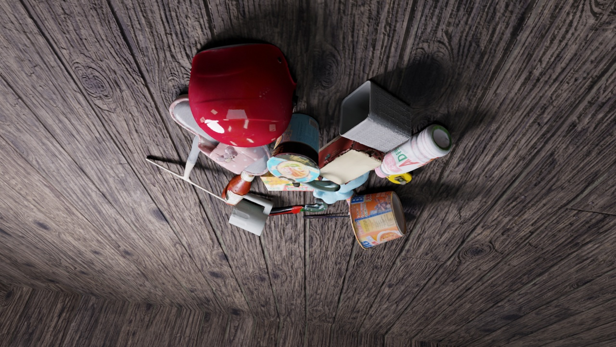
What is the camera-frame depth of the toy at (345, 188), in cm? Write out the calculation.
Opposite edges: (313, 195), (368, 176)
True size across the line of sight ≈ 14.8 cm
Apparent size = √((368 - 313)² + (195 - 176)²) = 58 px
Focal length ≈ 440 px
Depth = focal length × true size / apparent size = 440 × 14.8 / 58 = 112.3 cm
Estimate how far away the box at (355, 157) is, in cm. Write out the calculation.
Opposite edges: (321, 148), (373, 169)
True size across the line of sight ≈ 12.3 cm
Apparent size = √((373 - 321)² + (169 - 148)²) = 56 px
Depth = focal length × true size / apparent size = 440 × 12.3 / 56 = 96.6 cm
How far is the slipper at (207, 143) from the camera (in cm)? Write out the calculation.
Opposite edges: (168, 108), (267, 170)
True size across the line of sight ≈ 26.2 cm
Apparent size = √((267 - 168)² + (170 - 108)²) = 117 px
Depth = focal length × true size / apparent size = 440 × 26.2 / 117 = 98.5 cm
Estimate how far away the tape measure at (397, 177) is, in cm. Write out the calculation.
Opposite edges: (386, 178), (411, 174)
True size across the line of sight ≈ 6.2 cm
Apparent size = √((411 - 386)² + (178 - 174)²) = 25 px
Depth = focal length × true size / apparent size = 440 × 6.2 / 25 = 109.1 cm
